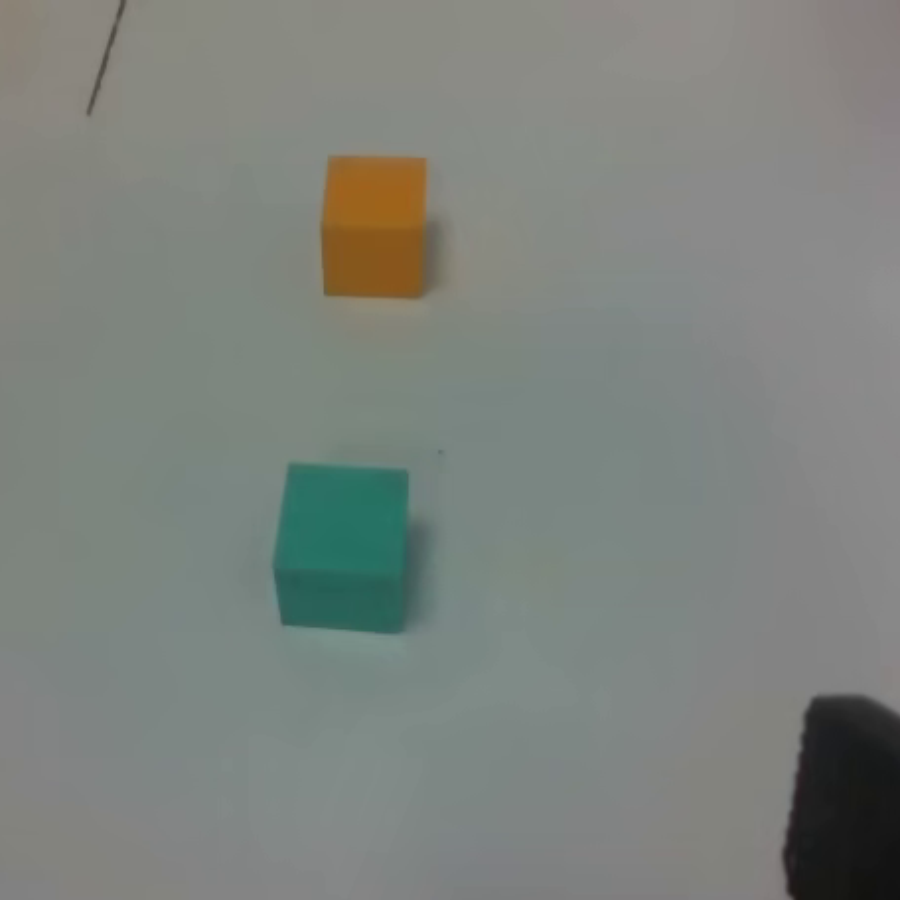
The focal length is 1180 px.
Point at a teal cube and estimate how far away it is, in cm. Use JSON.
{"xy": [340, 561], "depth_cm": 36.7}
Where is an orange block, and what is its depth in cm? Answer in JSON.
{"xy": [375, 196], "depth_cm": 46.2}
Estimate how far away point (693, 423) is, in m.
0.44
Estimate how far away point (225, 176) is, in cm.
53.9
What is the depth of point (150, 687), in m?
0.38
